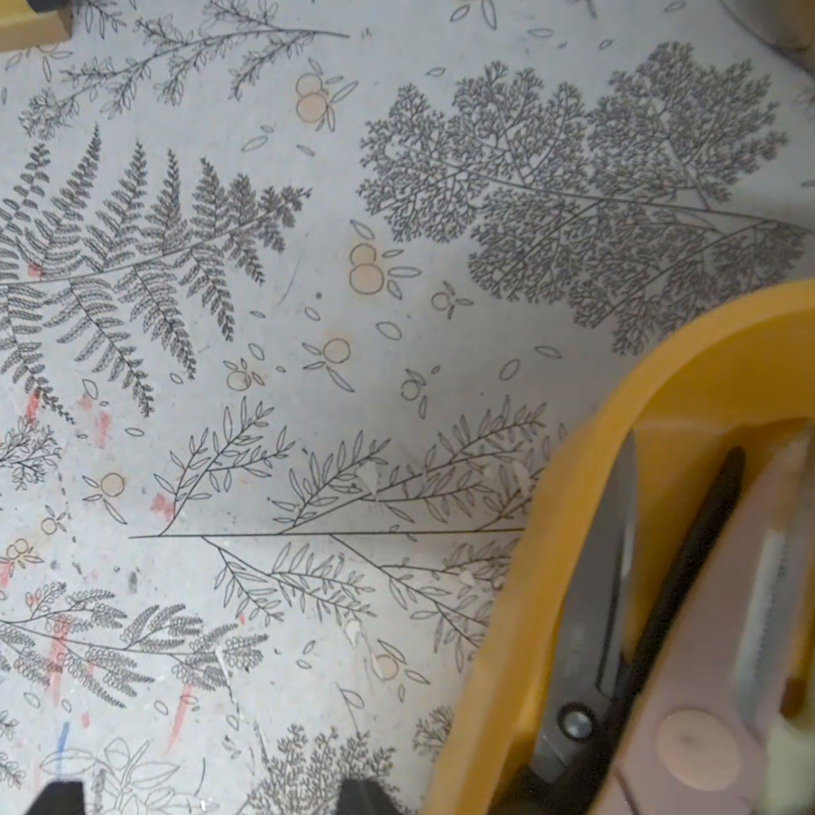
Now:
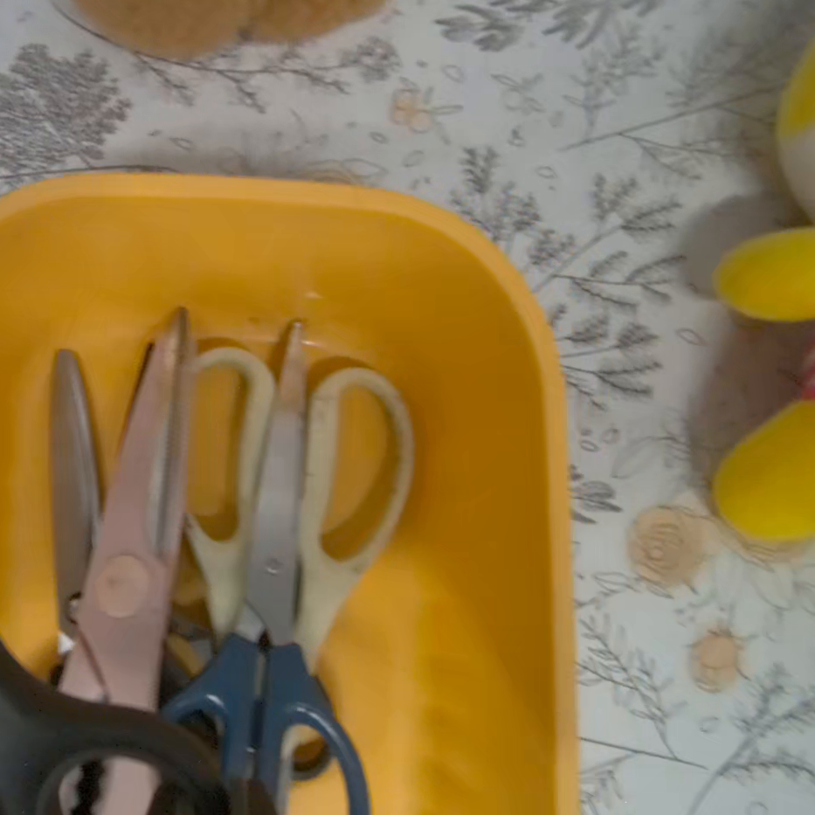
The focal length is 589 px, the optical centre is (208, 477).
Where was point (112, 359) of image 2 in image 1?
[673, 447]
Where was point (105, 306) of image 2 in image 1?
[723, 396]
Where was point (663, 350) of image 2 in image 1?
out of view
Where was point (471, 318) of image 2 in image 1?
out of view
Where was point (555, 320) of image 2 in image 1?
out of view
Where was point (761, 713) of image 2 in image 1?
out of view
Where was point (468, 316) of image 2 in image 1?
out of view
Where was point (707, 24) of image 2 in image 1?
out of view
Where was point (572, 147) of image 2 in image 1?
out of view
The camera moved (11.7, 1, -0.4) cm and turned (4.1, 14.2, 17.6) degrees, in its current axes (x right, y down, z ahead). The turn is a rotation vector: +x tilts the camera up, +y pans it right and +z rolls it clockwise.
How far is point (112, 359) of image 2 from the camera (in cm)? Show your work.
In image 1: (673, 447)
Lens distortion: small
With the camera's turn undone = (673, 447) rotated by (-4.1, -14.2, -17.6) degrees = (451, 391)
Parallax in x = 451 − 112 = 339 px
Pixels from centre = 451 − 208 = 243 px
Depth = (focal length × move right − pixels from centre × move ahead) / parallax = (589 × 11.7 − 243 × (-0.4)) / 339 = (6891.3 − (-97.2)) / 339 = 6988.5 / 339 = 20.6 cm
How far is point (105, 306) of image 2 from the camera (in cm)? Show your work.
In image 1: (723, 396)
Lens distortion: small, but non-square pixels can throw off triangulation
Depth ≈ 18.9 cm
